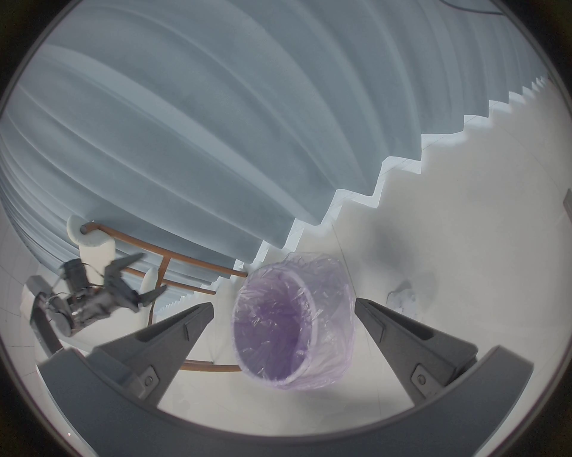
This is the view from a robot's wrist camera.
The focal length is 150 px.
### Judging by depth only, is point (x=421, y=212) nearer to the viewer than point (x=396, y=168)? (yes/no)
Yes

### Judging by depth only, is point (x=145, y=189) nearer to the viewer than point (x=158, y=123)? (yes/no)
No

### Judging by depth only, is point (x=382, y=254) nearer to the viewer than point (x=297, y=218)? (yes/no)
Yes

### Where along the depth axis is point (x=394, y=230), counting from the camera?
Approximately 37.0 cm

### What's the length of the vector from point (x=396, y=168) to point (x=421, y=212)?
Approximately 18.3 cm

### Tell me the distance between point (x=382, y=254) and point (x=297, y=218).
Approximately 32.8 cm

